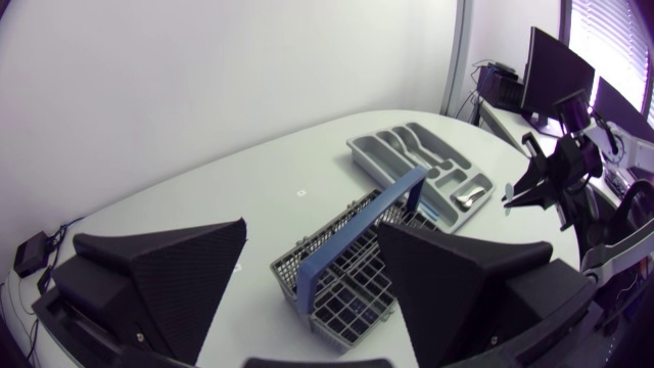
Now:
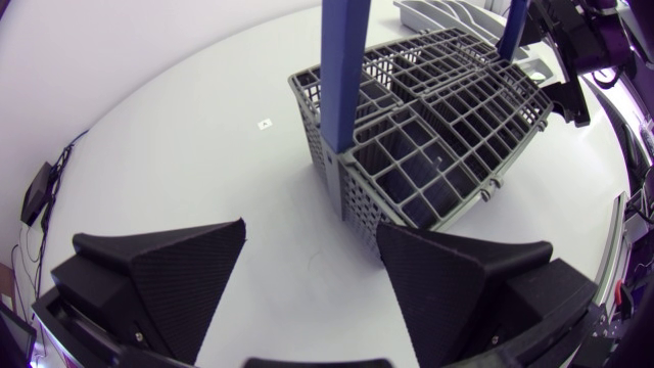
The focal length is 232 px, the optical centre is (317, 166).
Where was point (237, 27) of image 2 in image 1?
[215, 154]
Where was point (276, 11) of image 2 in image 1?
[248, 141]
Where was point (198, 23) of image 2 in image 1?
[182, 148]
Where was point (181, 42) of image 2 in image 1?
[167, 163]
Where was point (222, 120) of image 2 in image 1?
hidden
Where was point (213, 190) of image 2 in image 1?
hidden
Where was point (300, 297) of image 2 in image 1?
out of view
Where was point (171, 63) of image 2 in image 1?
[158, 179]
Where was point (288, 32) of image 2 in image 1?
[257, 170]
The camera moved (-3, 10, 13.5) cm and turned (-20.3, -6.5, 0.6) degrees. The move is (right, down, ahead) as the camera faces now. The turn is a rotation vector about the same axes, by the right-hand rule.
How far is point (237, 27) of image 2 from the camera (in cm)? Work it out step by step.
Match in image 1: (215, 154)
Lens distortion: too large to triangulate
Estimated depth ≈ 50.9 cm
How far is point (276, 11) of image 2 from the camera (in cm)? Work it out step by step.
Match in image 1: (248, 141)
Lens distortion: too large to triangulate
Estimated depth ≈ 52.8 cm
